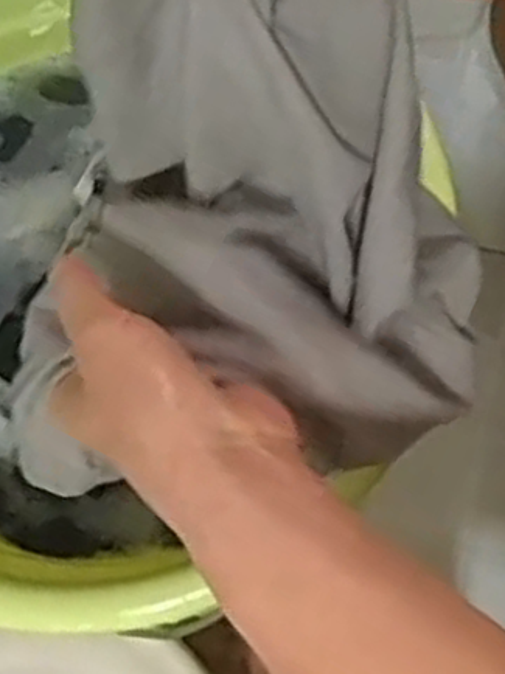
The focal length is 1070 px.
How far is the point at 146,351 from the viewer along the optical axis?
0.375m

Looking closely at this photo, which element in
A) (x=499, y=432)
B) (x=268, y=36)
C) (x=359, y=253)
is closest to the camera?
(x=268, y=36)

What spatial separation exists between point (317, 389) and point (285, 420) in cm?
4.4

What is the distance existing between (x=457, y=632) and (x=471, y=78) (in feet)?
1.965

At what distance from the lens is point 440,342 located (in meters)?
0.488

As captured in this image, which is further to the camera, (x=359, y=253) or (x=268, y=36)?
(x=359, y=253)

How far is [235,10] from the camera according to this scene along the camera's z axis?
0.403 metres

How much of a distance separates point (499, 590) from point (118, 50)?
1.698 feet

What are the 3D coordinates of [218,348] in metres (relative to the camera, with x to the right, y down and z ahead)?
(-0.013, 0.004, 0.428)

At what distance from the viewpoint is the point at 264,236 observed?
45.9 centimetres

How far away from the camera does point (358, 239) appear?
45.0 cm

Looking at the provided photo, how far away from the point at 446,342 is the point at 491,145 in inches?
15.82

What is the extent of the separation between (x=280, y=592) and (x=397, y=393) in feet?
0.442

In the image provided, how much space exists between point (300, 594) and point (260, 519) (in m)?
0.027

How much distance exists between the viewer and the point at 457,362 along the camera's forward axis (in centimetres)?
48.9

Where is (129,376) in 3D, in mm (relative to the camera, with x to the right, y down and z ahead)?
(-42, 13, 373)

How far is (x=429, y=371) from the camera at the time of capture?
0.489 m

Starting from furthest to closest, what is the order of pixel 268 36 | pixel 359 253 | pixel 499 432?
pixel 499 432 → pixel 359 253 → pixel 268 36

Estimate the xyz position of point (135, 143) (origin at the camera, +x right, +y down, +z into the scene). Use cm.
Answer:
(-5.2, -8.7, 47.6)

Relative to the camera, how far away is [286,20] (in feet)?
1.332

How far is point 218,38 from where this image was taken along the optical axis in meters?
0.411
